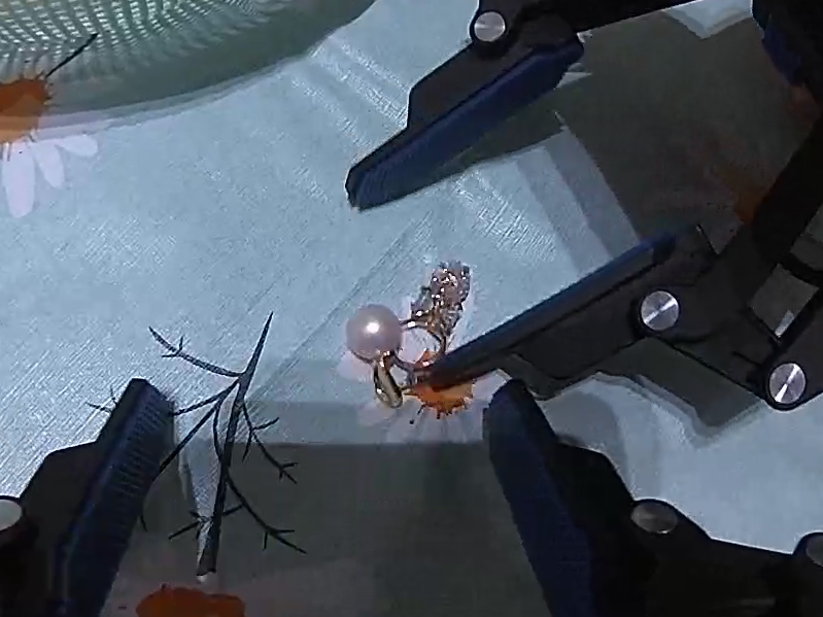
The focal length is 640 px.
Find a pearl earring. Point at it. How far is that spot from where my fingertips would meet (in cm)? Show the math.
Where the fingertips would meet: pixel (322, 397), depth ≈ 13.1 cm
Pearl earring: pixel (378, 330), depth ≈ 13.5 cm
Forward = object depth − fingertip depth = 13.5 − 13.1 = 0.4 cm
Right of the fingertips ≈ 1.2 cm
Down from the fingertips ≈ -1.4 cm
Distance = √(forward² + right² + down²) = √(0.4² + 1.2² + (-1.4)²) = 1.9 cm
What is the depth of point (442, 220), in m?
0.146
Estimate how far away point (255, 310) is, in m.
0.136
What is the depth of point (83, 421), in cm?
12.3
